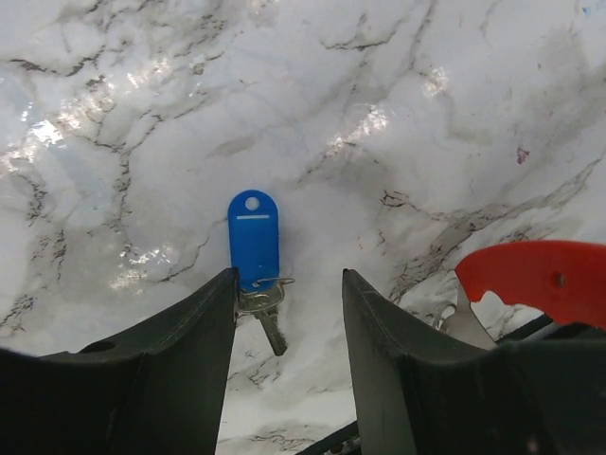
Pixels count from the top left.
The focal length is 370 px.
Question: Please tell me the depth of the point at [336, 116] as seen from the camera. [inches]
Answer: about 6 inches

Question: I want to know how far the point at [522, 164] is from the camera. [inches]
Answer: about 7 inches

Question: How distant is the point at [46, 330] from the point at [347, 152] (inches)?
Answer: about 6 inches

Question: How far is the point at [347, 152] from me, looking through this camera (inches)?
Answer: about 6 inches

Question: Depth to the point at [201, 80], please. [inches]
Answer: about 6 inches

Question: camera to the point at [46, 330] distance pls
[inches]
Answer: about 7 inches

